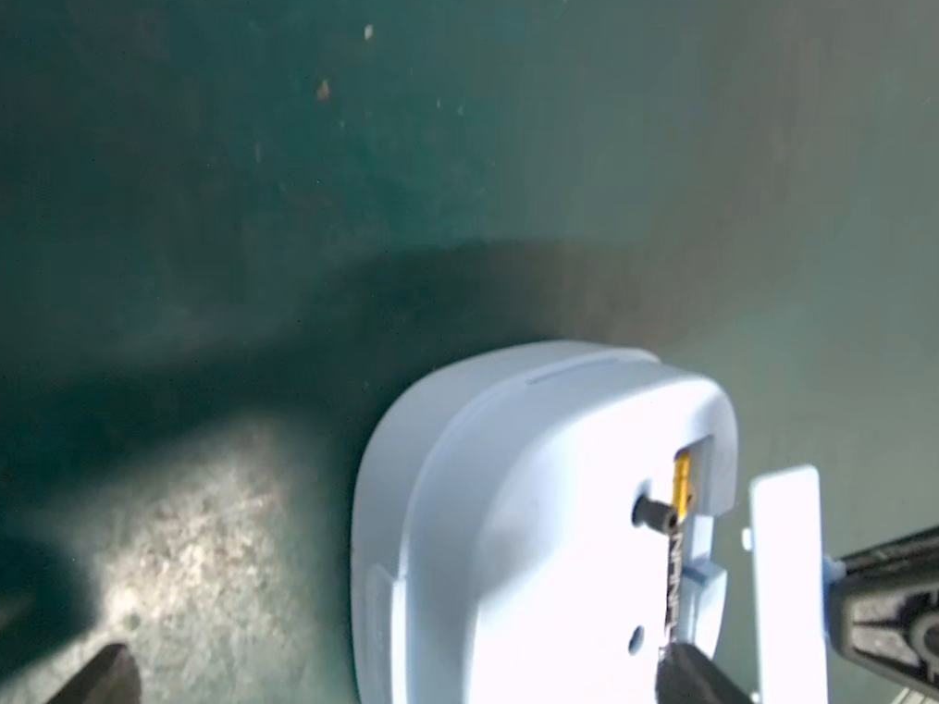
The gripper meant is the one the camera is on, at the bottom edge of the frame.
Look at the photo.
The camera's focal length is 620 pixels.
<question>In this wrist-cam shot, is the cover at pixel column 787, row 599 on the left or the right side of the fingers? Tell me briefly.</question>
<answer>Hmm, right.</answer>
